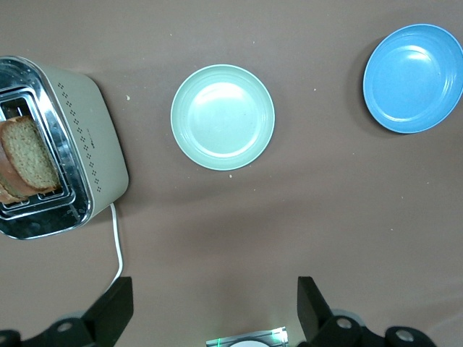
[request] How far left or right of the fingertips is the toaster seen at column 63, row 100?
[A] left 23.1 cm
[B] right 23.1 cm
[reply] [A] left 23.1 cm
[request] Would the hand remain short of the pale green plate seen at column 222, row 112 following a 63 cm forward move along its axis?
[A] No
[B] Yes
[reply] [A] No
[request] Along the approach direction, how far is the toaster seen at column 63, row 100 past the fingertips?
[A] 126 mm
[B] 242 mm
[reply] [B] 242 mm
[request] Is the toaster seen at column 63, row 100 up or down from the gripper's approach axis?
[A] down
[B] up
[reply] [B] up
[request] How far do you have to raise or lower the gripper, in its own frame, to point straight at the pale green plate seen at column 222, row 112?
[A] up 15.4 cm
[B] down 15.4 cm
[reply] [A] up 15.4 cm
